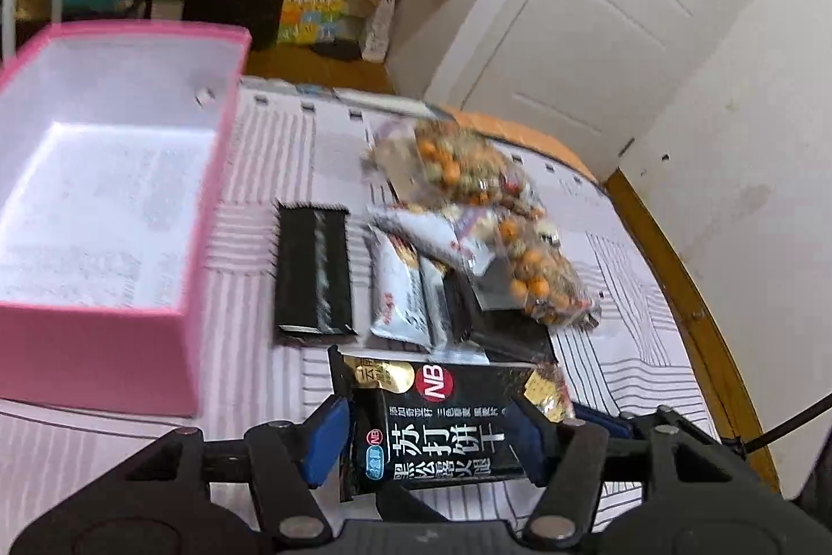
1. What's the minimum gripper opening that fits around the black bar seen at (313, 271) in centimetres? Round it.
5
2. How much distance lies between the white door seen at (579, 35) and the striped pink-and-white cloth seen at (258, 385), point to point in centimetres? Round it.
142
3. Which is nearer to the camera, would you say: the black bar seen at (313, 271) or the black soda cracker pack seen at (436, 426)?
black soda cracker pack
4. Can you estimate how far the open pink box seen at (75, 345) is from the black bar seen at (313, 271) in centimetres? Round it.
18
